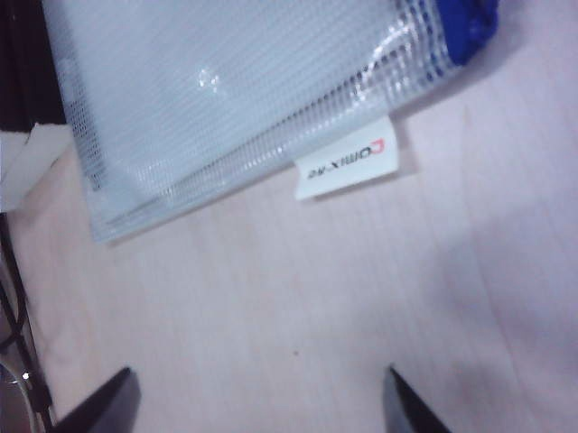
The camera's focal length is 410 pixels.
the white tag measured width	1.6 cm
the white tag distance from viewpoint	12.9 cm
